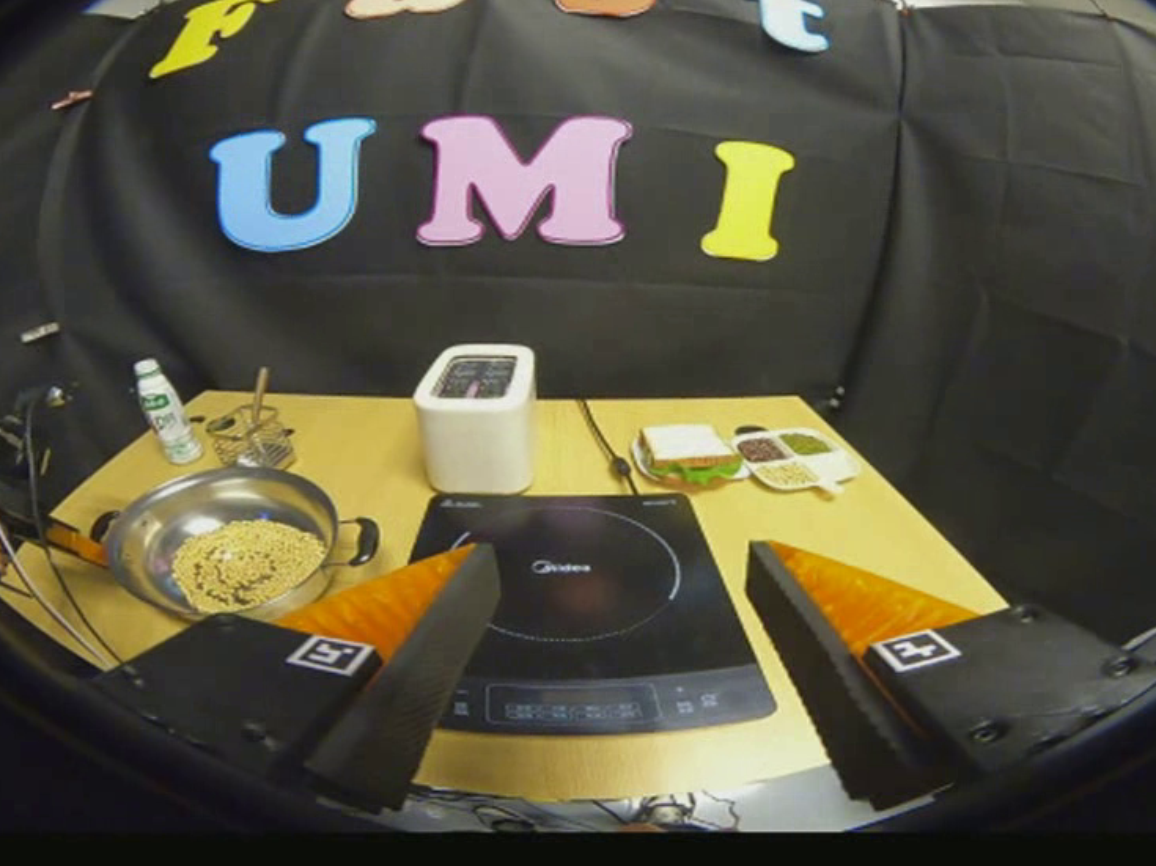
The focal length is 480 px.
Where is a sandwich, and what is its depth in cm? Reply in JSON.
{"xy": [684, 451], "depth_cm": 58.3}
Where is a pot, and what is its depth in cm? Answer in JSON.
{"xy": [272, 499], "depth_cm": 42.7}
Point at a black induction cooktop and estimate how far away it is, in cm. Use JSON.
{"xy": [614, 648], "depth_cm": 31.7}
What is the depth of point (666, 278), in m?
0.933
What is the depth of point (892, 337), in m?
0.983
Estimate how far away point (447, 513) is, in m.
0.458
